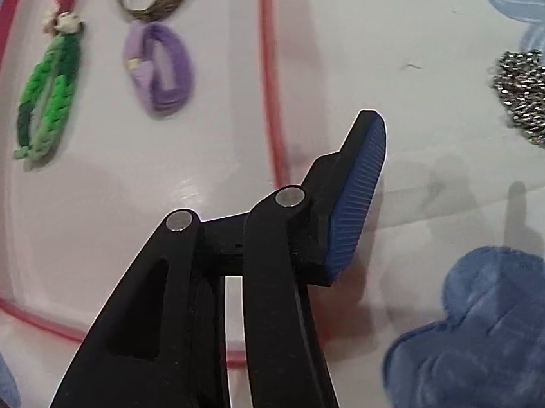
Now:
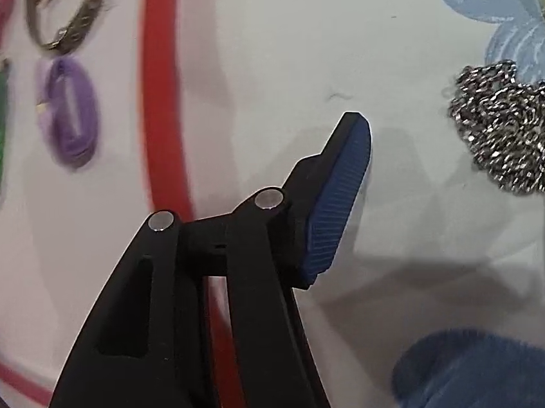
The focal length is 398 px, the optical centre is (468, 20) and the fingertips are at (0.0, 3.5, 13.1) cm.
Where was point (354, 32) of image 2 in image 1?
[422, 21]
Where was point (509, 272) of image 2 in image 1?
[537, 203]
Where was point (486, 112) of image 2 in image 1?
[520, 85]
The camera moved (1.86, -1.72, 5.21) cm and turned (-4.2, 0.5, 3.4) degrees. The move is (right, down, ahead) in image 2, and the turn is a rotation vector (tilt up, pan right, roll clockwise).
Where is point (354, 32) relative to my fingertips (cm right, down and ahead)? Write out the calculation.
Same point in image 1: (422, 21)
Lens distortion: small
With the camera's turn undone = (422, 21) rotated by (4.2, -0.5, -3.4) degrees = (418, -5)
Shift in x = 418 - 354 = 64 px
Pixels from centre = 418 - 468 = -50 px
Depth = (focal length * move right - pixels from centre * move ahead) / shift = (398 * 1.86 - (-50) * 5.21) / 64 = (740.28 - (-260.5)) / 64 = 1000.78 / 64 = 15.6 cm
Right of the camera = (x - centre x) * depth / focal length = (354 - 468) * 15.6 / 398 = -4.5 cm
Down from the camera = (y - centre y) * depth / focal length = (32 - 20) * 15.6 / 398 = 0.5 cm
From the fingertips = (right, down, depth) - fingertips = (-4.5, 0.5, 15.6) - (0.0, 3.5, 13.1) = (-4.5, -3.0, 2.5) cm
Would the fingertips close on that exact spot? no
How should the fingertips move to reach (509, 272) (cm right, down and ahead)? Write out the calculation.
Same point in image 1: (537, 203)
Lens distortion: too large to triangulate
Estimated depth: about 11.2 cm
Right of the camera: about 1.4 cm
Down from the camera: about 8.4 cm
From the fingertips = (right, down, depth) - fingertips = (1.4, 8.4, 11.2) - (0.0, 3.5, 13.1) = (1.4, 4.9, -1.9) cm
Would the fingertips close on that exact spot? no
